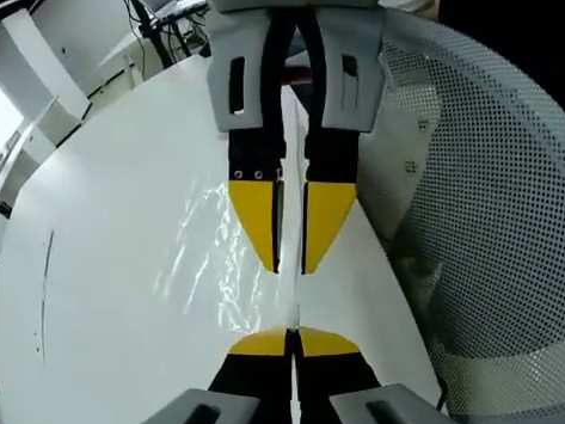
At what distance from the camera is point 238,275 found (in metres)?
0.24

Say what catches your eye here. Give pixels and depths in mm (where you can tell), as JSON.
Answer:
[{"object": "white desk", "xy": [103, 317], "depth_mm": 252}, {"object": "mesh chair", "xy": [521, 245]}]

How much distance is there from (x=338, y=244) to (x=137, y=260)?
24.4 cm

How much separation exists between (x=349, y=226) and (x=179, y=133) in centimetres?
32.2

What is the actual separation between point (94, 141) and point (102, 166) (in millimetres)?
167

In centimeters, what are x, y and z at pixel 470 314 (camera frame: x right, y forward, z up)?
(15.2, 15.1, -8.4)

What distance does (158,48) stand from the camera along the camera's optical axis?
702 millimetres

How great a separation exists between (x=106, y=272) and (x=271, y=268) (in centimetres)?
29.5

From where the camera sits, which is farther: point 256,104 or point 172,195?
point 172,195

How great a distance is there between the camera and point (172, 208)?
30.9 centimetres

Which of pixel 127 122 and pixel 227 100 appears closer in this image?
pixel 227 100

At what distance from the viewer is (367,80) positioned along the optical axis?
0.307ft

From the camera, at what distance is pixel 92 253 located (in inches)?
12.30

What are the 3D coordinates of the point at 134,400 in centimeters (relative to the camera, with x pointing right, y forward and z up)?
(-17.0, 18.9, -21.4)

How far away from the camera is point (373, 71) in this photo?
9.2cm

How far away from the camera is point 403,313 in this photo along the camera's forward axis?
18.4 cm

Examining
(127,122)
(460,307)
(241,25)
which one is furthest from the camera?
(127,122)

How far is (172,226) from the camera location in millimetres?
294
